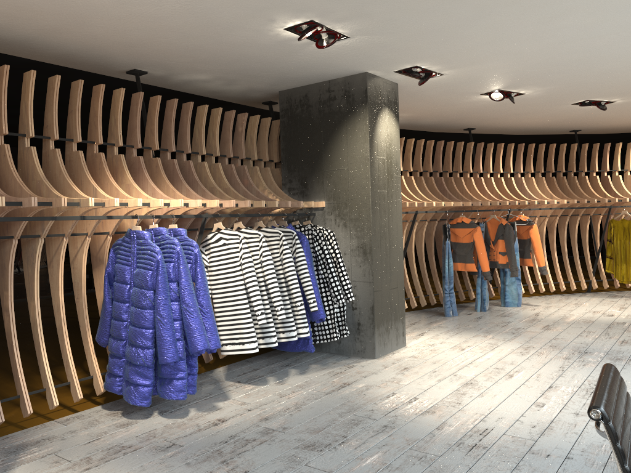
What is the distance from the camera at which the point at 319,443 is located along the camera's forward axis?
10.9 ft

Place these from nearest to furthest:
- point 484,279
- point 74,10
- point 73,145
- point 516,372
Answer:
point 74,10 → point 73,145 → point 516,372 → point 484,279

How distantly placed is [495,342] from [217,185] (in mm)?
3345

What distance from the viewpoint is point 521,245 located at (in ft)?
26.9

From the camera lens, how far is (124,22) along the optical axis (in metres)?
3.79

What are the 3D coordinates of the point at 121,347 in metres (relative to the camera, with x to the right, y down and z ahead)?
(-1.41, 0.87, 3.95)

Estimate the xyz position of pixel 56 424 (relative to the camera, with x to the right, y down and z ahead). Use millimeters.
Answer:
(-1801, 1374, 3798)

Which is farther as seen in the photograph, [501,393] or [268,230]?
[268,230]

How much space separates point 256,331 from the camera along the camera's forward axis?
4632mm

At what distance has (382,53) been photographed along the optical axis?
15.4 feet

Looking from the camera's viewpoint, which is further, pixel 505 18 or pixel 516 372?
pixel 516 372

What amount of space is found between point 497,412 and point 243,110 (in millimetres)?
5210

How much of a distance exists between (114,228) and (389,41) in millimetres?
2654

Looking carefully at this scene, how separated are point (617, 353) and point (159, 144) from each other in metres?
8.24

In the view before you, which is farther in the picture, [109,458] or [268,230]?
[268,230]

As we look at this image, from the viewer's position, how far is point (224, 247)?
14.8 feet

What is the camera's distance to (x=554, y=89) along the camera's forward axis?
627 cm

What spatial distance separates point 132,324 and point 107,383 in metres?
0.51

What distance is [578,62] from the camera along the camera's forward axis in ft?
17.0

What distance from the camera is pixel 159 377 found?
390 centimetres

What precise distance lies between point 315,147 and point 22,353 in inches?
157

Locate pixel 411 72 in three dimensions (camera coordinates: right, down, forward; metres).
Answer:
(0.92, -1.48, 5.22)

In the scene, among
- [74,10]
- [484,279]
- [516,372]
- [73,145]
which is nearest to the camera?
[74,10]
